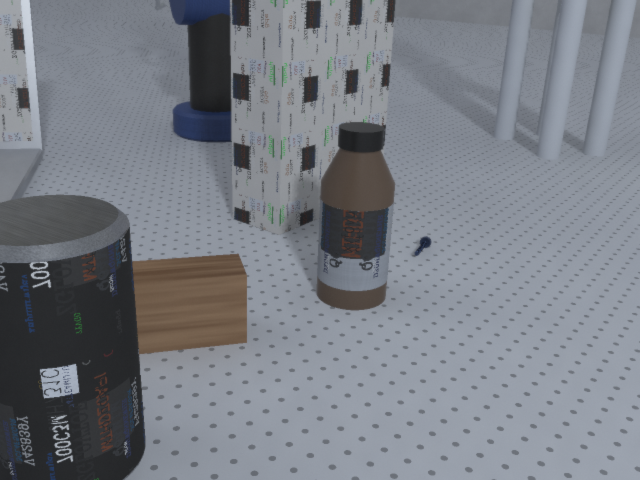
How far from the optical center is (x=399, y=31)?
2405 millimetres

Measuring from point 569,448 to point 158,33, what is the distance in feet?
6.396

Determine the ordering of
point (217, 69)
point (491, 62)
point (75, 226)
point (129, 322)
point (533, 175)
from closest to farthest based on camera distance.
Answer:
point (75, 226)
point (129, 322)
point (533, 175)
point (217, 69)
point (491, 62)

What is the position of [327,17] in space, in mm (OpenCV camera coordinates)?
(6, -185, 560)

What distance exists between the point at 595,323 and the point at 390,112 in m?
0.685

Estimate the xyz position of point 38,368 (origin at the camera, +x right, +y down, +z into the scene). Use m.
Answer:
(-0.109, 0.050, 0.261)

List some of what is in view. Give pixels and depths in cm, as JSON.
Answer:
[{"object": "bottle", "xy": [355, 220], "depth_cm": 44.1}]

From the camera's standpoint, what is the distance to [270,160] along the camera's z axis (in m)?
0.568

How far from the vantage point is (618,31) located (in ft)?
2.697

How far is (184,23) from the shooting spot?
836mm

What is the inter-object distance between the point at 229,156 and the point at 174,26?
1.615 meters

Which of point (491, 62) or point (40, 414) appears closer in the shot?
point (40, 414)

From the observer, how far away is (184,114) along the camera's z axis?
0.867 metres

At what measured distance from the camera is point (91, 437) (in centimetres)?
28.1

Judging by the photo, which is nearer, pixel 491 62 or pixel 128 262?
pixel 128 262

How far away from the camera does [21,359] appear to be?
25.9 cm

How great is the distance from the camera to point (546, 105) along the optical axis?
84.3 cm

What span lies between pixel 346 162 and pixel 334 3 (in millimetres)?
193
